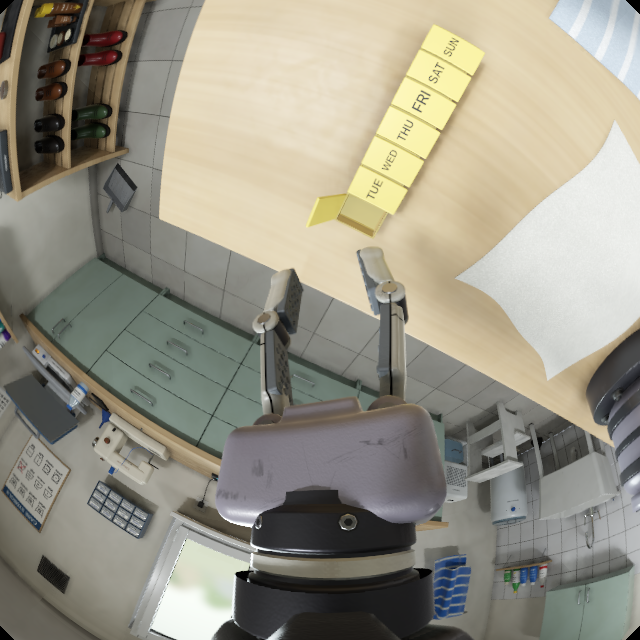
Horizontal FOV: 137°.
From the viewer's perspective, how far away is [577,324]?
0.21 m

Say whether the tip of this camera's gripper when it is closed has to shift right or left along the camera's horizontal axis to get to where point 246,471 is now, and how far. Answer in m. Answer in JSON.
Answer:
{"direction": "left", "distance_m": 0.022}

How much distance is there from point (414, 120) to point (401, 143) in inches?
0.80

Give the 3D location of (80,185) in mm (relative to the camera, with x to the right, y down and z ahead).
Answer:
(-1549, -870, 1070)

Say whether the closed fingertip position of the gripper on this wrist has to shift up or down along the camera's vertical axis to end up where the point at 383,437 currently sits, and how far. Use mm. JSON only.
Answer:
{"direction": "down", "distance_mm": 41}

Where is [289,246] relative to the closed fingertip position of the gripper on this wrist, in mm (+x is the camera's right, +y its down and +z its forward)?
(-35, -57, 128)

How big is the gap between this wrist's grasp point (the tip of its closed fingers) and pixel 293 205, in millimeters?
136

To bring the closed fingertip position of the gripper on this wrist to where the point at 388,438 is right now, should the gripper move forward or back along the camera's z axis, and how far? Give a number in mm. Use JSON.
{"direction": "back", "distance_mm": 78}

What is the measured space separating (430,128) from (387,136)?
0.03 metres

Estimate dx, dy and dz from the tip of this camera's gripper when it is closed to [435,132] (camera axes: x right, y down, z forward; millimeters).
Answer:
(76, -114, 12)

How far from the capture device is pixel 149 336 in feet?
4.43

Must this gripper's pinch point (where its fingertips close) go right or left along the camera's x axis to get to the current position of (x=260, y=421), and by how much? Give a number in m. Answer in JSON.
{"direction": "left", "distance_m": 0.022}

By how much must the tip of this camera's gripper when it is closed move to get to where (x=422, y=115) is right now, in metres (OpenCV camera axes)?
(0.066, -0.124, 0.007)

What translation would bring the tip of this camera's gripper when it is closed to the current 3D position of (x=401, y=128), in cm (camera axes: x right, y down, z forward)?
(5.2, -11.7, 1.8)

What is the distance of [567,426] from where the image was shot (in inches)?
63.34

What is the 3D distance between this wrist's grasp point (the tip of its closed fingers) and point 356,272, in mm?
137

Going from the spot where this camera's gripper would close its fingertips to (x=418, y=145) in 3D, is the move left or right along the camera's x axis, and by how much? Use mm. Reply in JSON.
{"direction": "right", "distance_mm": 65}

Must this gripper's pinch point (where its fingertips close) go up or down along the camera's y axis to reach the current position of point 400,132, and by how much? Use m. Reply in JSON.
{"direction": "up", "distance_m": 0.114}

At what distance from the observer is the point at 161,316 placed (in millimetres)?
1471

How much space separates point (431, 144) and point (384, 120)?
0.121 feet
